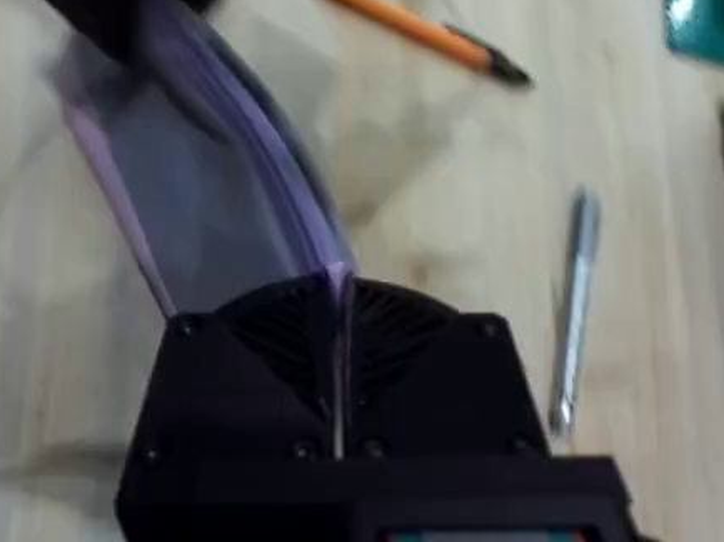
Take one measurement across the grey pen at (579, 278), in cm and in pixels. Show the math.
Actual size ≈ 14.6 cm
Opposite edges: (560, 436), (590, 192)
Apparent size = √((590 − 560)² + (436 − 192)²) = 246 px
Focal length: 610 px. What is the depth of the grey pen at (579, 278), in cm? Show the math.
Depth = focal length × actual size / apparent size = 610 × 14.6 / 246 = 36.2 cm
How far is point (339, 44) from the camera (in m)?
0.367
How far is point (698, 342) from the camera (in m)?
0.379
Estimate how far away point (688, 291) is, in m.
0.386
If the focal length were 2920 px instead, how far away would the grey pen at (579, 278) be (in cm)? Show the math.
Depth = focal length × actual size / apparent size = 2920 × 14.6 / 246 = 173.3 cm
